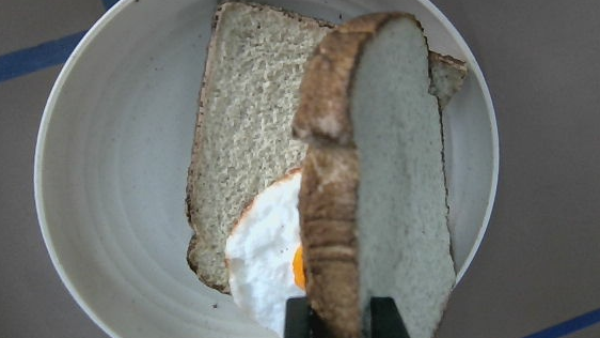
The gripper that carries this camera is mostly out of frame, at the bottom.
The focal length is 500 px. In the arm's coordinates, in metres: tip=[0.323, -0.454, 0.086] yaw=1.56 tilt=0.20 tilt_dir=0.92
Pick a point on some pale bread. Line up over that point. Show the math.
Pale bread: pixel (394, 213)
Going straight down, the gripper lands at: (340, 327)
Gap right in the image: about 0.018 m
Gap up in the image: about 0.037 m
Image right, in the arm's axes = (cos(yaw), sin(yaw)) = (cos(1.56), sin(1.56)) = (0.011, 1.000)
Image up, in the arm's axes = (-sin(yaw), cos(yaw)) = (-1.000, 0.011)
Move = gap right * image right + gap up * image up = 0.018 * (0.011, 1.000) + 0.037 * (-1.000, 0.011) = (-0.037, 0.018) m
Target = tip + move = (0.323, -0.454) + (-0.037, 0.018) = (0.286, -0.436) m
Distance to move = sqrt((-0.037)^2 + 0.018^2) = 0.041 m
Lined up before moving (within 0.02 m)? 0.041 >= 0.02, so no
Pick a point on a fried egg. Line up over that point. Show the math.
Fried egg: pixel (264, 257)
Going straight down, the gripper lands at: (340, 327)
Gap right in the image: about -0.020 m
Gap up in the image: about -0.004 m
Image right, in the arm's axes = (cos(yaw), sin(yaw)) = (cos(1.56), sin(1.56)) = (0.011, 1.000)
Image up, in the arm's axes = (-sin(yaw), cos(yaw)) = (-1.000, 0.011)
Move = gap right * image right + gap up * image up = -0.020 * (0.011, 1.000) + (-0.004) * (-1.000, 0.011) = (0.004, -0.020) m
Target = tip + move = (0.323, -0.454) + (0.004, -0.020) = (0.327, -0.474) m
Distance to move = sqrt(0.004^2 + (-0.020)^2) = 0.02040 m
Lined up before moving (within 0.02 m)? 0.02040 >= 0.02, so no
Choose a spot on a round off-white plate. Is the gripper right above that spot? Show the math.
Round off-white plate: pixel (99, 213)
Going straight down, the gripper lands at: (340, 327)
Gap right in the image: about -0.090 m
Gap up in the image: about 0.017 m
Image right, in the arm's axes = (cos(yaw), sin(yaw)) = (cos(1.56), sin(1.56)) = (0.011, 1.000)
Image up, in the arm's axes = (-sin(yaw), cos(yaw)) = (-1.000, 0.011)
Move = gap right * image right + gap up * image up = -0.090 * (0.011, 1.000) + 0.017 * (-1.000, 0.011) = (-0.018, -0.090) m
Target = tip + move = (0.323, -0.454) + (-0.018, -0.090) = (0.305, -0.544) m
Distance to move = sqrt((-0.018)^2 + (-0.090)^2) = 0.092 m
Lined up (within 0.02 m)? 0.092 >= 0.02, so no
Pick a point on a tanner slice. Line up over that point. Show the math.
Tanner slice: pixel (255, 126)
Going straight down, the gripper lands at: (340, 327)
Gap right in the image: about -0.021 m
Gap up in the image: about 0.054 m
Image right, in the arm's axes = (cos(yaw), sin(yaw)) = (cos(1.56), sin(1.56)) = (0.011, 1.000)
Image up, in the arm's axes = (-sin(yaw), cos(yaw)) = (-1.000, 0.011)
Move = gap right * image right + gap up * image up = -0.021 * (0.011, 1.000) + 0.054 * (-1.000, 0.011) = (-0.054, -0.020) m
Target = tip + move = (0.323, -0.454) + (-0.054, -0.020) = (0.269, -0.474) m
Distance to move = sqrt((-0.054)^2 + (-0.020)^2) = 0.058 m
Lined up before moving (within 0.02 m)? 0.058 >= 0.02, so no
